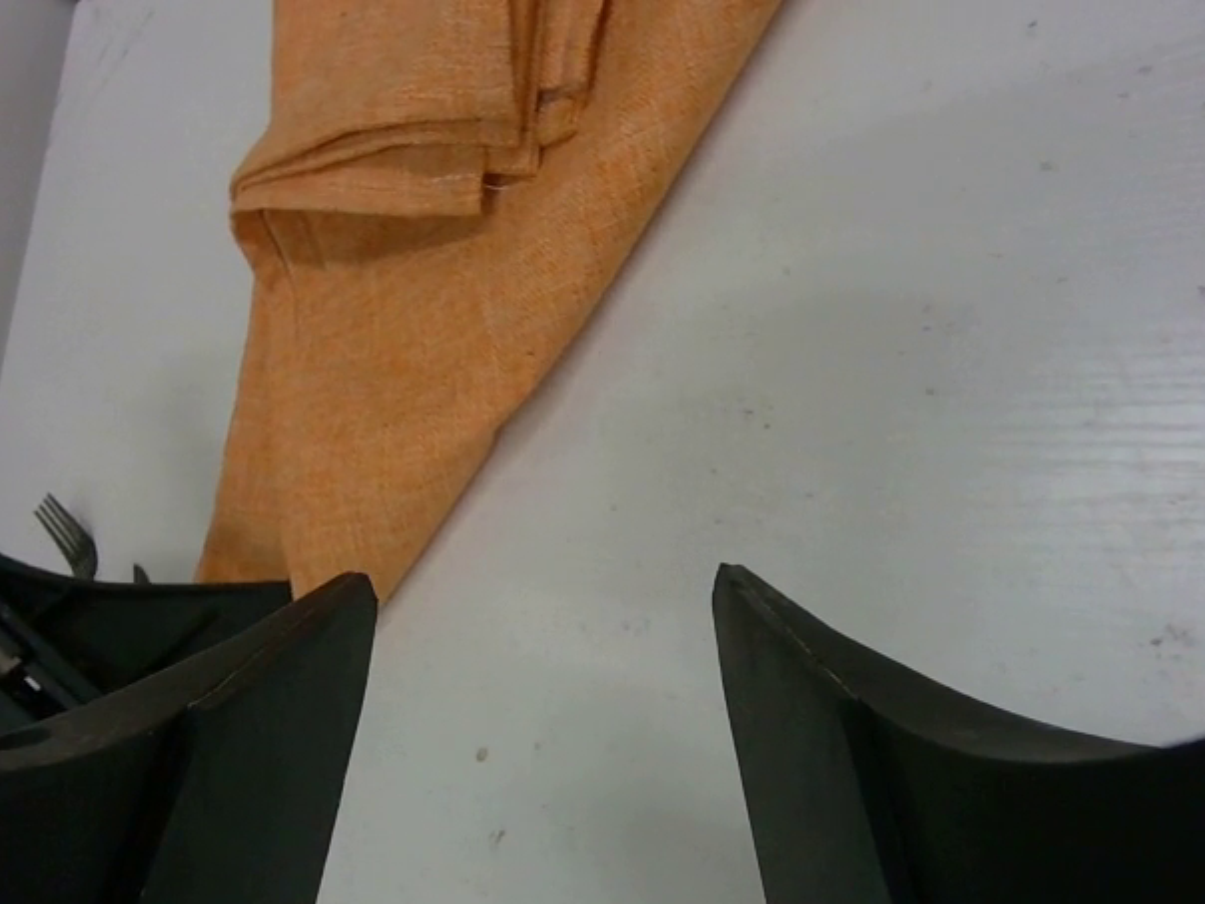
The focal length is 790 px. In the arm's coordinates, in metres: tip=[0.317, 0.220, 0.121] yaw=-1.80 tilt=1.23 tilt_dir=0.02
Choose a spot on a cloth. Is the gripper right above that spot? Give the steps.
Cloth: pixel (461, 164)
Going straight down, the gripper lands at: (748, 625)
Gap right in the image ≈ -0.072 m
Gap up in the image ≈ 0.157 m
Image right, in the arm's axes = (cos(yaw), sin(yaw)) = (cos(-1.80), sin(-1.80)) = (-0.227, -0.974)
Image up, in the arm's axes = (-sin(yaw), cos(yaw)) = (0.974, -0.227)
Move = gap right × image right + gap up × image up = -0.072 × (-0.227, -0.974) + 0.157 × (0.974, -0.227) = (0.169, 0.034) m
Target = tip + move = (0.317, 0.220) + (0.169, 0.034) = (0.486, 0.254) m
Length of the move = √(0.169² + 0.034²) = 0.172 m
Lined up (within 0.02 m)? 0.172 ≥ 0.02, so no
